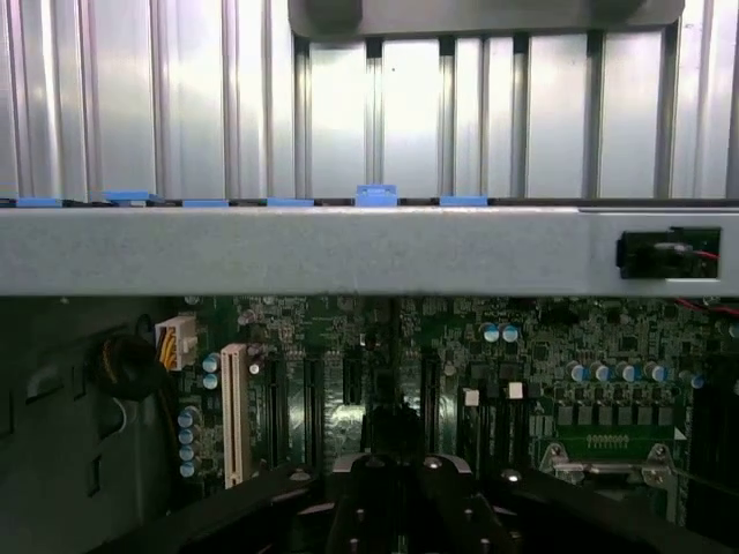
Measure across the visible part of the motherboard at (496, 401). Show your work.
Real size ≈ 27.2 cm
Endpoints: (178, 383), (690, 412)
Size in pixels = √((690 - 178)² + (412 - 383)²) = 513 px
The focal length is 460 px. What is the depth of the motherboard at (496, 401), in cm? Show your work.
Depth = focal length · real size / size in pixels = 460 · 27.2 / 513 = 24.4 cm
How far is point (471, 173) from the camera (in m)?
0.249
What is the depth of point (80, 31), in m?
0.243
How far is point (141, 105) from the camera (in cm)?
24.6
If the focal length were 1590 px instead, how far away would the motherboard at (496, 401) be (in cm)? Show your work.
Depth = focal length · real size / size in pixels = 1590 · 27.2 / 513 = 84.3 cm
